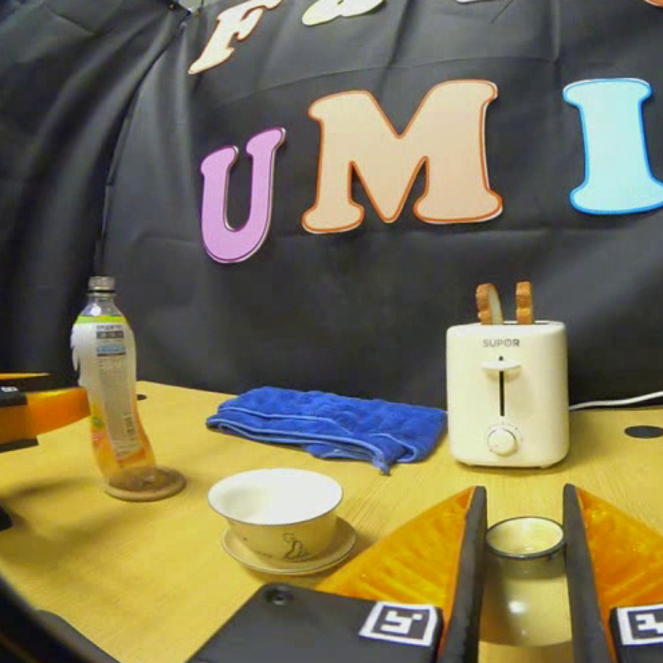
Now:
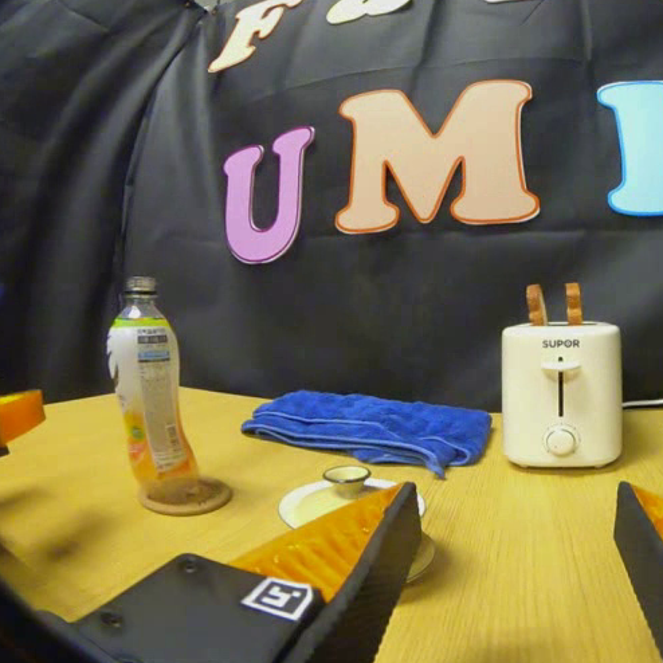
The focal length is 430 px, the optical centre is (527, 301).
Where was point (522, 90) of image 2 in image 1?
[488, 89]
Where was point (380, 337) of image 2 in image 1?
[345, 335]
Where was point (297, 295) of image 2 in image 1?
[266, 294]
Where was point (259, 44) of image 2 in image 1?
[238, 46]
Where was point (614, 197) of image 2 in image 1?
[576, 196]
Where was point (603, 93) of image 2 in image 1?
[569, 91]
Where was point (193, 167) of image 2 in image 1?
[171, 167]
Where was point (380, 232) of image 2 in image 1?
[345, 232]
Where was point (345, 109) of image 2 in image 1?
[314, 110]
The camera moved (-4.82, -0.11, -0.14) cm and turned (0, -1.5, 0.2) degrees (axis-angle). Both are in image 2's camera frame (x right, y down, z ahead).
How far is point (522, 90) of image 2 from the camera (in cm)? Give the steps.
In image 1: (488, 89)
Lens distortion: too large to triangulate
Depth ~ 73.5 cm
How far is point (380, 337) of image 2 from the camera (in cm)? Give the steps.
In image 1: (345, 335)
Lens distortion: too large to triangulate
Depth ~ 78.4 cm
